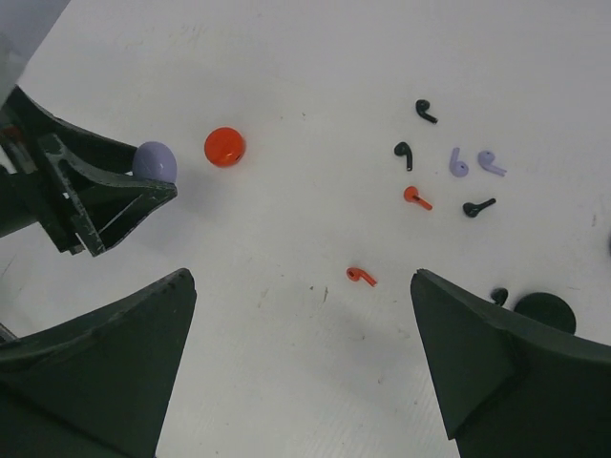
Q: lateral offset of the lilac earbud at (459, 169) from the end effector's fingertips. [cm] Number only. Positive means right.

+15.8

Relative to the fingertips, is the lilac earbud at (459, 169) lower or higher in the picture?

higher

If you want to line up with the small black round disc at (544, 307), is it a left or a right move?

right

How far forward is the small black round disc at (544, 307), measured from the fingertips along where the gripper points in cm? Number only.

7.2

